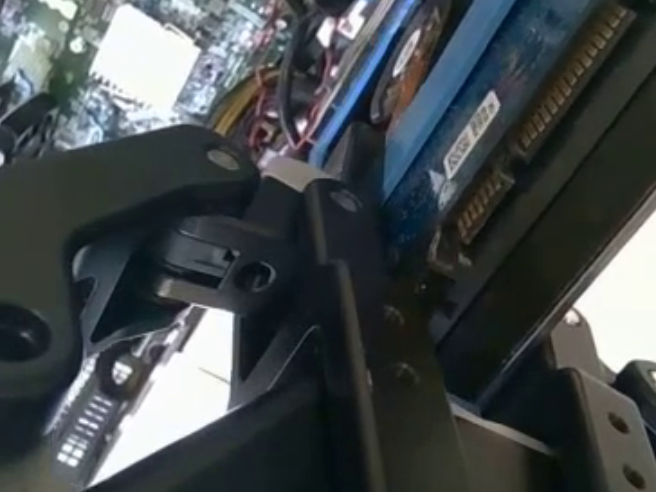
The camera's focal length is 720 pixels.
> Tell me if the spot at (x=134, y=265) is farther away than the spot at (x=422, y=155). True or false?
False.
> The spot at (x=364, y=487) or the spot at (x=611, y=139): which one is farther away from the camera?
spot at (x=611, y=139)
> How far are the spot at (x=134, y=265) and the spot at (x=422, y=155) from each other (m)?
0.053
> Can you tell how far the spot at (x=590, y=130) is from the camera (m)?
0.092
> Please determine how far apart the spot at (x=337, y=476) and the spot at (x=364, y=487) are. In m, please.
0.006
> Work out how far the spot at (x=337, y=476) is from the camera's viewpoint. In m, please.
0.072
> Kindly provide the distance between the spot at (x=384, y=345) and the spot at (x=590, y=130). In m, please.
0.040
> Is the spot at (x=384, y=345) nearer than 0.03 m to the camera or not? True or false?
False.
